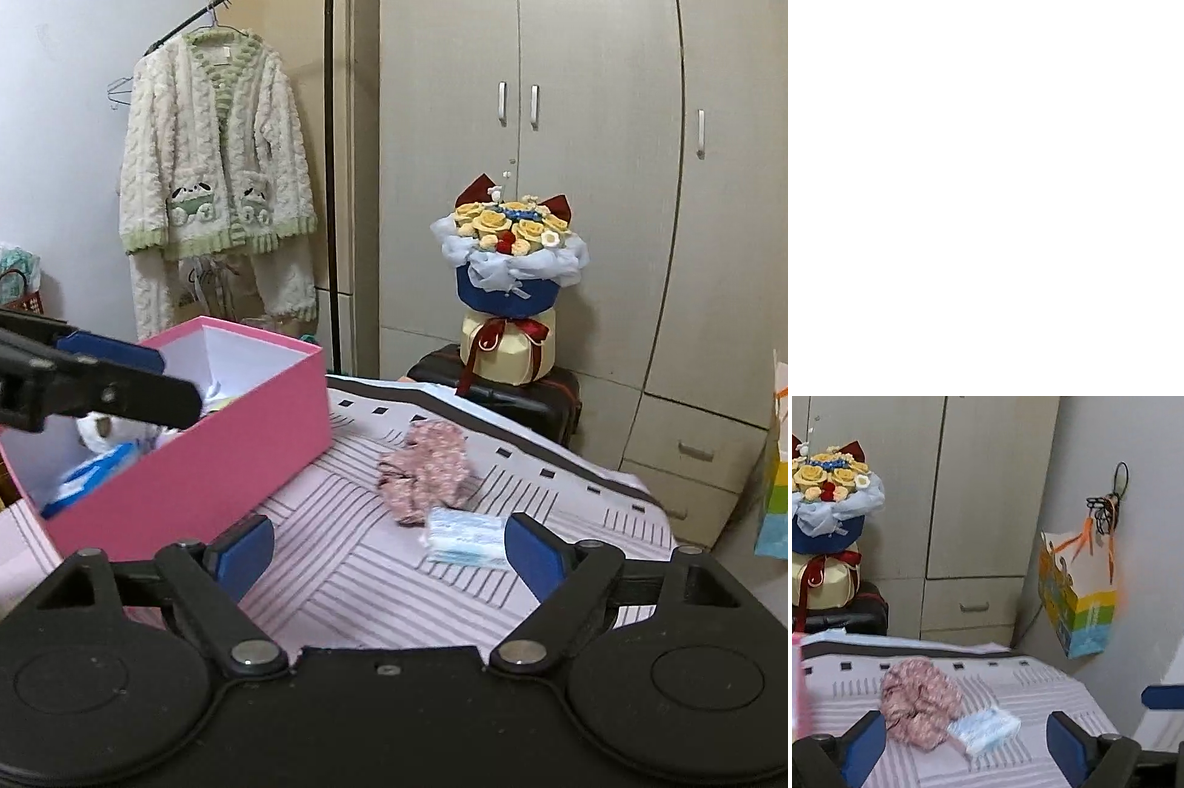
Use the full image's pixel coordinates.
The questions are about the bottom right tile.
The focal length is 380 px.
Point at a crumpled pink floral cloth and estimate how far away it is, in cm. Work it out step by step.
Location: (920, 703)
Edges: (897, 742), (938, 667)
Size in the image = √((938 − 897)² + (742 − 667)²) = 85 px
Real size ≈ 9.3 cm
Distance = focal length × real size ÷ size in the image = 380 × 9.3 ÷ 85 = 41.6 cm
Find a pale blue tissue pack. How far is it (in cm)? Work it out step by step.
Location: (985, 730)
Edges: (975, 712), (994, 747)
Size in the image = √((994 − 975)² + (747 − 712)²) = 40 px
Real size ≈ 4.4 cm
Distance = focal length × real size ÷ size in the image = 380 × 4.4 ÷ 40 = 41.8 cm
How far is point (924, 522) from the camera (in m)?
1.04
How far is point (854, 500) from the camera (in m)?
0.70
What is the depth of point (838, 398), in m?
0.78
